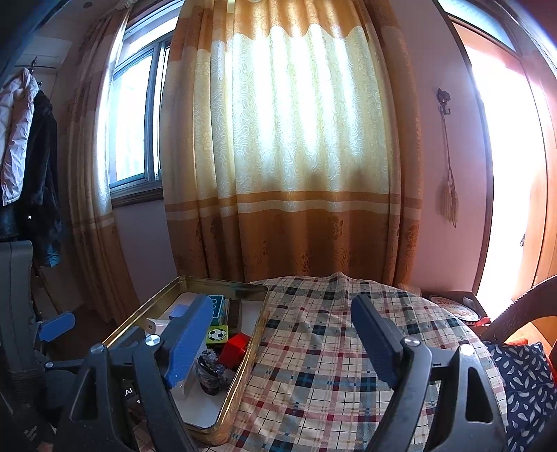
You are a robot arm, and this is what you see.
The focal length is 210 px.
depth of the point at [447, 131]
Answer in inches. about 23.8 in
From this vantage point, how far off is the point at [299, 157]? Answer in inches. about 26.3 in
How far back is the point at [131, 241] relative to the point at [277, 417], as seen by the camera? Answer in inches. about 33.9 in
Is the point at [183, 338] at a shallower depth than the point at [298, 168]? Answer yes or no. yes
